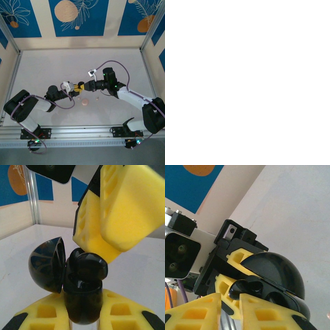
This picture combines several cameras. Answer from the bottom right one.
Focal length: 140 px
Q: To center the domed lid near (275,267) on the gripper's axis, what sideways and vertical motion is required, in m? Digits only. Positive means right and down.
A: +0.025, -0.029
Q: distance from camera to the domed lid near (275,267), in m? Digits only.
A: 0.077
